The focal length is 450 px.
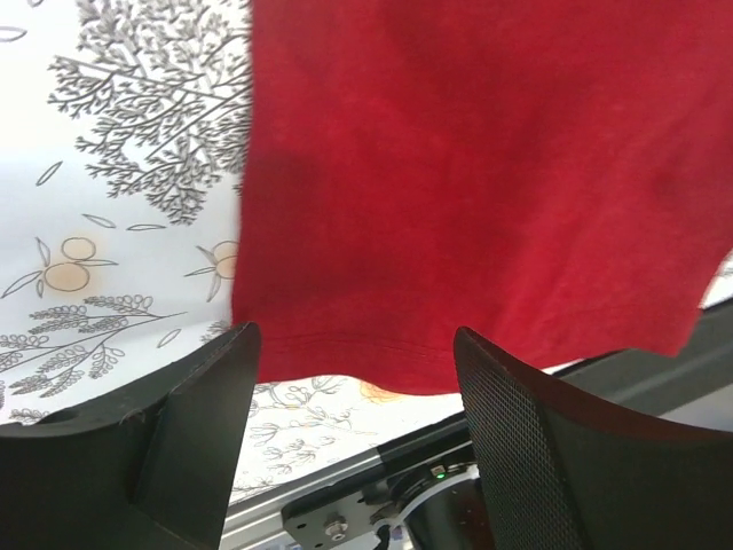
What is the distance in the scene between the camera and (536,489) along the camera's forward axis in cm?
7.9

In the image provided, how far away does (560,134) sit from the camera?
0.485 feet

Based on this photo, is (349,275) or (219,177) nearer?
(219,177)

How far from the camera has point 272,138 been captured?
12.4 centimetres

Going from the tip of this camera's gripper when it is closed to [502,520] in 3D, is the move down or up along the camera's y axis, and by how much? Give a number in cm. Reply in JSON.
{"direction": "down", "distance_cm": 3.5}

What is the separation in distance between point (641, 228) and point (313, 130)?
0.510ft

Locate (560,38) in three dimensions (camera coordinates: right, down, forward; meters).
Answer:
(0.059, -0.070, 0.129)

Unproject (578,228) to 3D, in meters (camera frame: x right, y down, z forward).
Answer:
(0.090, -0.021, 0.181)

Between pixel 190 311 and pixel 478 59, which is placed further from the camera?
pixel 190 311

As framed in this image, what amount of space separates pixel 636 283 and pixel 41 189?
24.2cm

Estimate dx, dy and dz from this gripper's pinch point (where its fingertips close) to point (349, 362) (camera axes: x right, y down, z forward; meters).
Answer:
(-0.002, 0.017, 0.040)

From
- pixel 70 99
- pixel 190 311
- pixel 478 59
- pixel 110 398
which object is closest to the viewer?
pixel 110 398

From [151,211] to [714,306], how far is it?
0.319 meters

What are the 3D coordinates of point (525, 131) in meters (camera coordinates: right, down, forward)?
(0.055, -0.048, 0.146)

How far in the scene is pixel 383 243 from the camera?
0.523ft

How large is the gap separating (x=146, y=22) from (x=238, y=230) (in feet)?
0.196

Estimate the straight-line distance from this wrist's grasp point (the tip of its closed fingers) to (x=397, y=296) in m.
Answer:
0.034

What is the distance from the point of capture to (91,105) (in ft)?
0.349

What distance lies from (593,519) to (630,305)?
0.647ft

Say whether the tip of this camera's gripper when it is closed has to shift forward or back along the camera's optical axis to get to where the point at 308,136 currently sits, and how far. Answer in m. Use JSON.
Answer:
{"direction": "back", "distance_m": 0.023}

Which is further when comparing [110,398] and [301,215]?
[301,215]

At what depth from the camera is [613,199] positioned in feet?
0.588

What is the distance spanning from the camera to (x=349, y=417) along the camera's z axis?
22.5 centimetres

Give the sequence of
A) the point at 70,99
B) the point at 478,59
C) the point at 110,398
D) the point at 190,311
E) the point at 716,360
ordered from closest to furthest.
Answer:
the point at 110,398 < the point at 70,99 < the point at 478,59 < the point at 190,311 < the point at 716,360

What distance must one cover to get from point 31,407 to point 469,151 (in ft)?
0.578

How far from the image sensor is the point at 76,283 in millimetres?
134

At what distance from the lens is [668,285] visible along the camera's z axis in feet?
0.733
